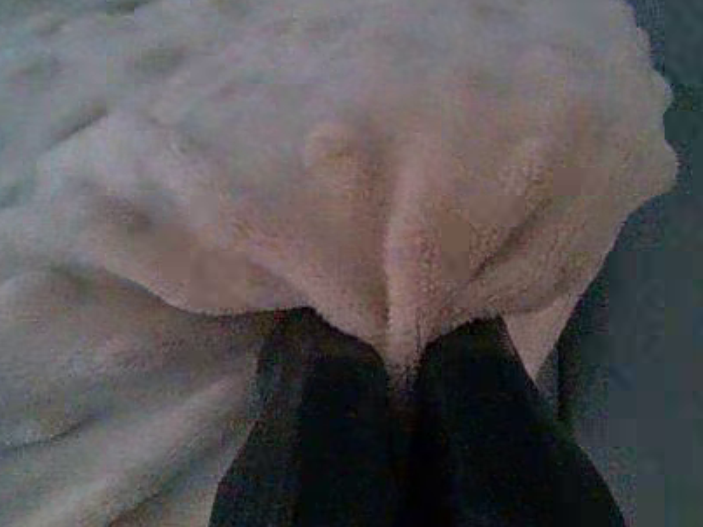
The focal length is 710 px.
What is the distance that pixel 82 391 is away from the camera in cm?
9.3

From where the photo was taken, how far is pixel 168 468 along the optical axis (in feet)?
0.31

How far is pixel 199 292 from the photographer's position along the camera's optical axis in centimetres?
8.5

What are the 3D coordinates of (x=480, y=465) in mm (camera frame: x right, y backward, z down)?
(12, -64, 18)

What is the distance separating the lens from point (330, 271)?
78 mm

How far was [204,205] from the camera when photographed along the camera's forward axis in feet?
0.27

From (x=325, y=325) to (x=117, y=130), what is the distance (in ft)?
0.13

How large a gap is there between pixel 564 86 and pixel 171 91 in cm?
5.4

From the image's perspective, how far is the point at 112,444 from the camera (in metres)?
0.10

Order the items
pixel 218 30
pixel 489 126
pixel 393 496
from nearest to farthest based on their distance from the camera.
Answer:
pixel 393 496, pixel 489 126, pixel 218 30

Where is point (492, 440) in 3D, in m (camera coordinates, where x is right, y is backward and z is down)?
(0.013, -0.066, 0.016)

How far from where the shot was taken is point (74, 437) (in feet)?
0.31

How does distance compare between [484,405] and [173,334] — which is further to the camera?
[173,334]

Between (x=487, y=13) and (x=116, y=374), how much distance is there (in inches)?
2.95

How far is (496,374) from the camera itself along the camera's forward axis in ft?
0.23

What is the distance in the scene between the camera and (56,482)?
0.09m

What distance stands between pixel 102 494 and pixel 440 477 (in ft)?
0.17

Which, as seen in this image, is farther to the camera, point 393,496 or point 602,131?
point 602,131

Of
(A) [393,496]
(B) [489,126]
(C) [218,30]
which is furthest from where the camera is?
(C) [218,30]

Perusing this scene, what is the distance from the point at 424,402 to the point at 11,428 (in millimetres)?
57

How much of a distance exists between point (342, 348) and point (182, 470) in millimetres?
36

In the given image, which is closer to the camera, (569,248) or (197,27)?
(569,248)

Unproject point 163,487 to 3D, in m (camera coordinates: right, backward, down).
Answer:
(-0.026, -0.095, 0.031)
